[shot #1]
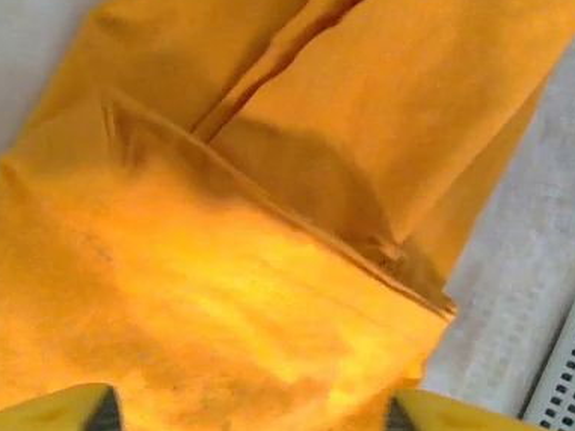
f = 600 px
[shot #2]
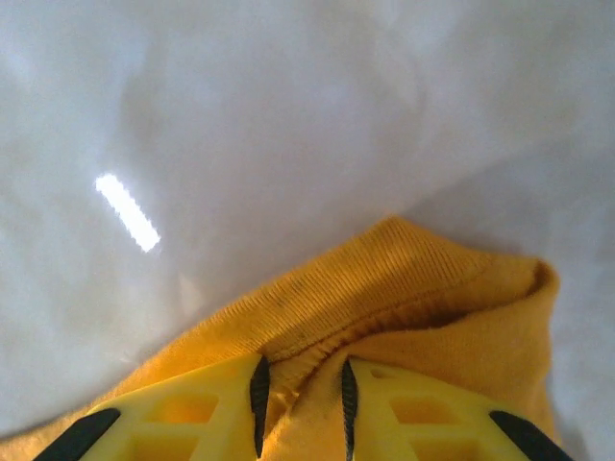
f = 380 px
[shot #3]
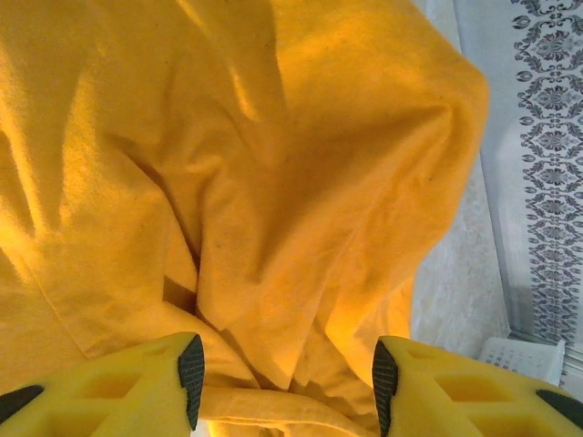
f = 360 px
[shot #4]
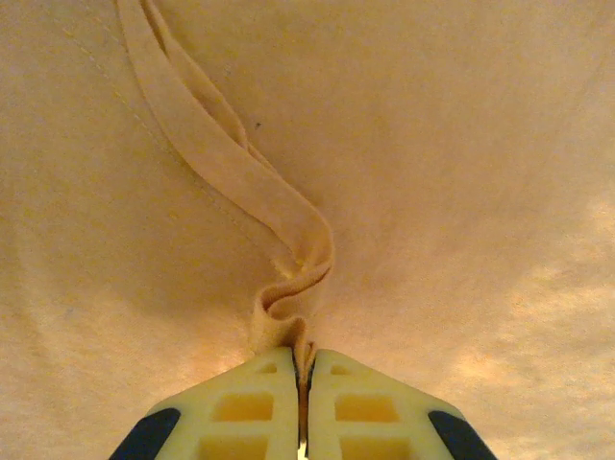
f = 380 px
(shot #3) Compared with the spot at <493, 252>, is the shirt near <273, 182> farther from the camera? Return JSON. {"value": false}
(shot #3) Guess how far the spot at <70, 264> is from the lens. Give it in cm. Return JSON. {"value_cm": 14.8}
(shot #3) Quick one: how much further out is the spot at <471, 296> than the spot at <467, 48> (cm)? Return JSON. {"value_cm": 15.6}
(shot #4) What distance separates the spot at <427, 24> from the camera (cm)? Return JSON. {"value_cm": 9.8}
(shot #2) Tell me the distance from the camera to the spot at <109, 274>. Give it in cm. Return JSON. {"value_cm": 8.5}
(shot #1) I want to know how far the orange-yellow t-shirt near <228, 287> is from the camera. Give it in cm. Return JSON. {"value_cm": 16.1}
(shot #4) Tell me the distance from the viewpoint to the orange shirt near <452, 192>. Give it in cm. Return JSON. {"value_cm": 11.2}
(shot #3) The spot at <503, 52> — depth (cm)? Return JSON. {"value_cm": 37.4}
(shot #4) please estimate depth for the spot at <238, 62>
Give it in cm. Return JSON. {"value_cm": 9.2}
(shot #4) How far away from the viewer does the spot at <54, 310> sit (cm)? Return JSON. {"value_cm": 10.1}
